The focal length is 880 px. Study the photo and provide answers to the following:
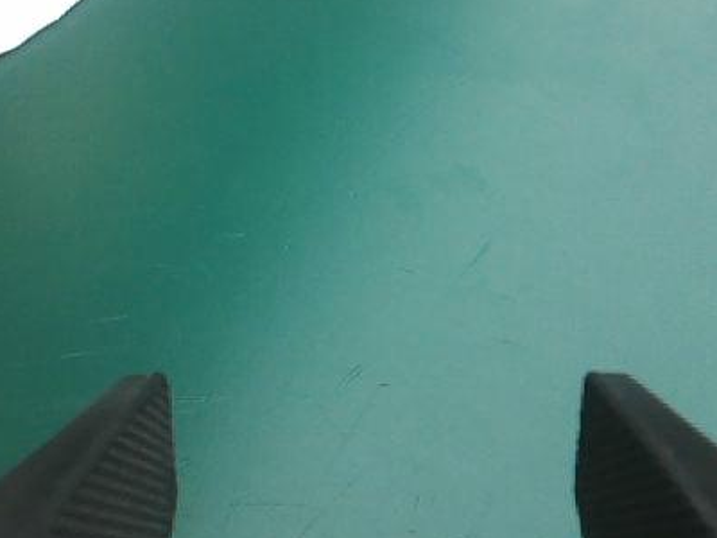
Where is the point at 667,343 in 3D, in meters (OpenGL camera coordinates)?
(0.134, -0.032, -0.389)

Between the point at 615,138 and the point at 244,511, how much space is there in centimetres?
25.3

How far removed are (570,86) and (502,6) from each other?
0.065m

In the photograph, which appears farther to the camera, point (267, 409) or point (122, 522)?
point (267, 409)

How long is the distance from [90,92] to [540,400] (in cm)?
26.2

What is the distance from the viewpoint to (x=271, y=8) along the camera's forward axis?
0.475 meters

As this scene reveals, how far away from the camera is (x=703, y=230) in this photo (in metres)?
0.419

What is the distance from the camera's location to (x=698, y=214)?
0.423 meters

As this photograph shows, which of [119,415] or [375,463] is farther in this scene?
[375,463]

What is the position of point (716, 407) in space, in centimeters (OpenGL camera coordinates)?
(14.9, -5.7, -37.6)

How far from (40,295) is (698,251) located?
29.6cm

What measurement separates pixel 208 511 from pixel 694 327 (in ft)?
0.723

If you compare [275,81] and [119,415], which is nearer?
[119,415]

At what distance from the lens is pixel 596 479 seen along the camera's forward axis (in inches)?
4.52

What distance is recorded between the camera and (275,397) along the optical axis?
369mm

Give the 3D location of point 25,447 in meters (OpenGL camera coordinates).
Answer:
(-0.129, -0.069, -0.353)

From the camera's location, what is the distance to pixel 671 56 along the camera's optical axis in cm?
47.2

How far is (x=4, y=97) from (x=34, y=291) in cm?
11.2

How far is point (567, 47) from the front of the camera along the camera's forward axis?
47.1 cm

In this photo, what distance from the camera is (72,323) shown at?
37.9 cm

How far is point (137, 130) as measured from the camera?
430mm
